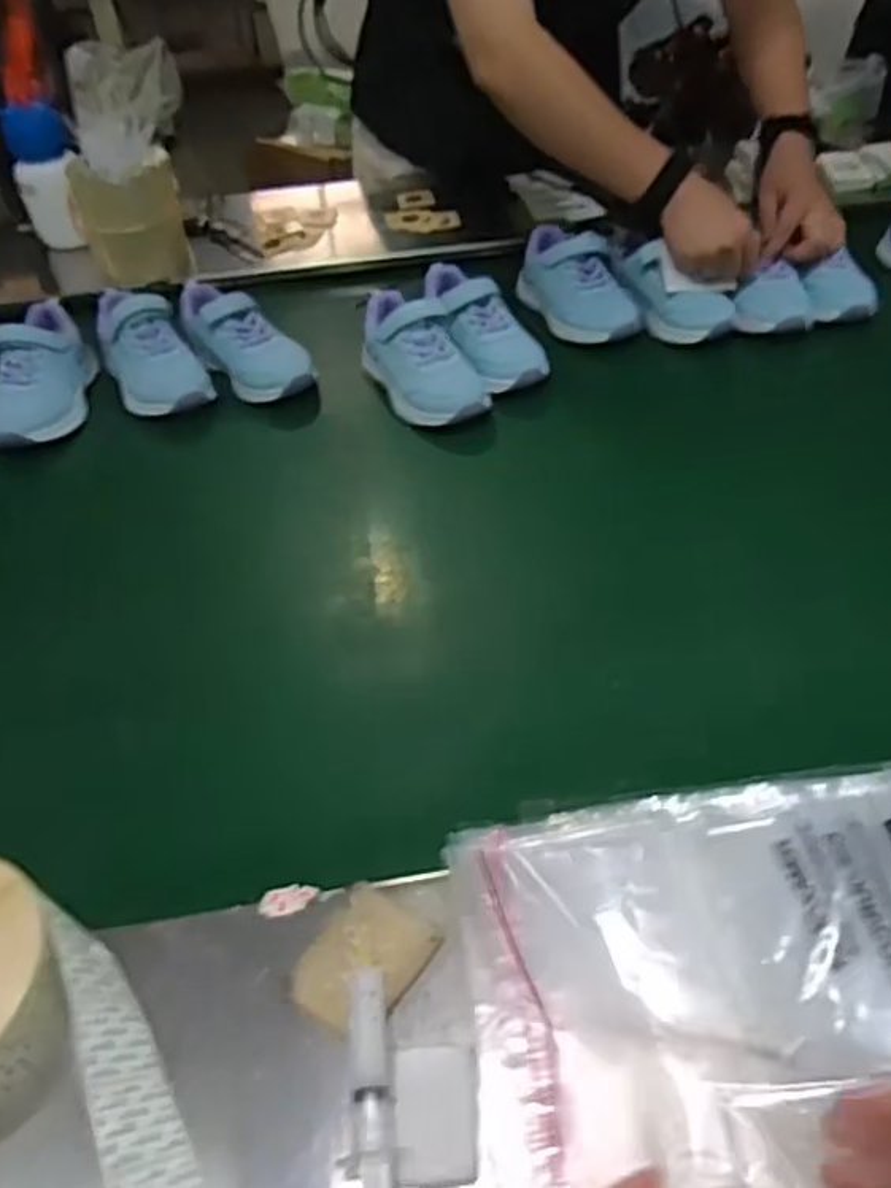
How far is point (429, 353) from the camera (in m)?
0.803
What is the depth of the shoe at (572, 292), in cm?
92.9
